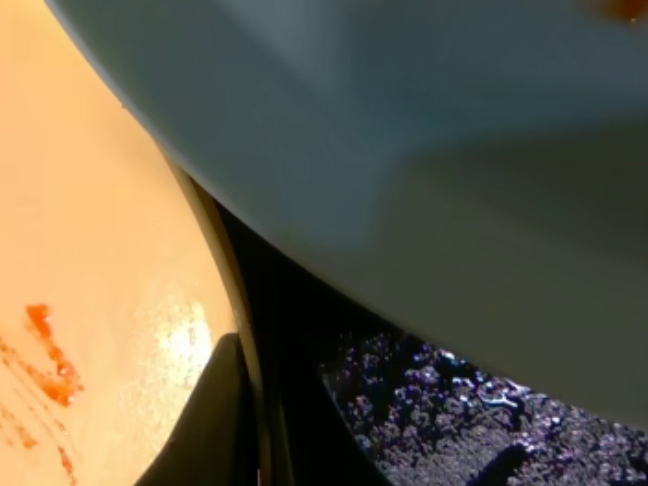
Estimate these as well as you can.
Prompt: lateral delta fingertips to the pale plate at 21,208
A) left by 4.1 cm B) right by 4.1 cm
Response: A)

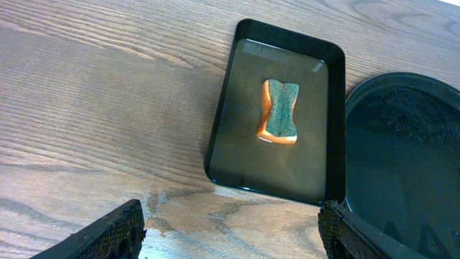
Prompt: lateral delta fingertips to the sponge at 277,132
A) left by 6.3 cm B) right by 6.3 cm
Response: B)

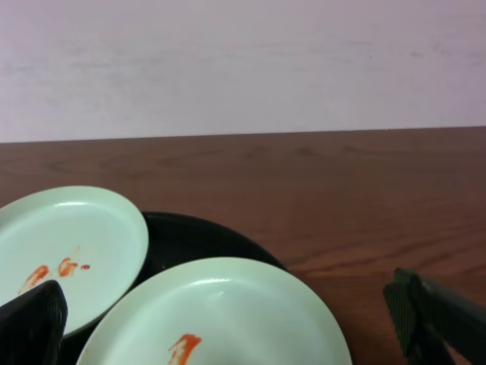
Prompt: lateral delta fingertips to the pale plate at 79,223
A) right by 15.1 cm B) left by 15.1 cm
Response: B)

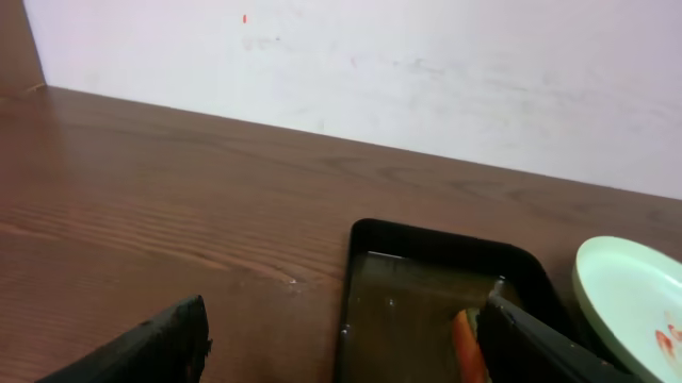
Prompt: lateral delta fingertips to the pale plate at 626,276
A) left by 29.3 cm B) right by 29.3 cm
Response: B)

